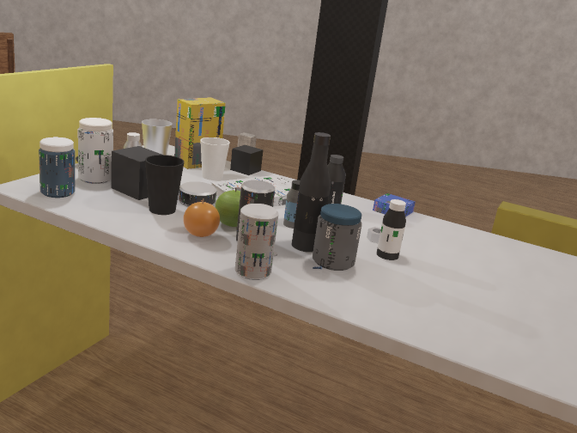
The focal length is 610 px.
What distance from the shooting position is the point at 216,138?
61.58 inches

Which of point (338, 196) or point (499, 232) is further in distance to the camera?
point (499, 232)

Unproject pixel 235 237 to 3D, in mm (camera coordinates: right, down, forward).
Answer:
(-107, 43, 1231)

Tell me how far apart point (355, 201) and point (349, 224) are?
0.419 metres

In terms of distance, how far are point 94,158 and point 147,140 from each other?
22.3 centimetres

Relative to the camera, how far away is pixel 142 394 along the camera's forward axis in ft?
6.226

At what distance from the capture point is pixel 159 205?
50.43 inches

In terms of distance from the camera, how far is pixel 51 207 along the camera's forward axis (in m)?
1.256

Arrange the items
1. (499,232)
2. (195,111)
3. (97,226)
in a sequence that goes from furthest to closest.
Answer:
(499,232), (195,111), (97,226)

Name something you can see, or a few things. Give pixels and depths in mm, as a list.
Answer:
- cup [214,157]: 1514 mm
- can [256,240]: 1038 mm
- box [130,171]: 1345 mm

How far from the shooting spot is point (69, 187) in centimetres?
131.1

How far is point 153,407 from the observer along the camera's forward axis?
185.0 centimetres

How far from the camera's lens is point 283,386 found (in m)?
2.033

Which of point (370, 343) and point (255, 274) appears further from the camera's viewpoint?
point (255, 274)

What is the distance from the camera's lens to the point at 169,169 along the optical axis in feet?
4.089

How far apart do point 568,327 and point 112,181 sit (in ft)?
3.223

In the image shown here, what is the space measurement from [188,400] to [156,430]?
163 mm

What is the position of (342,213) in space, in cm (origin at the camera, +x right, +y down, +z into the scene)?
(9.9, -0.6, 112.7)
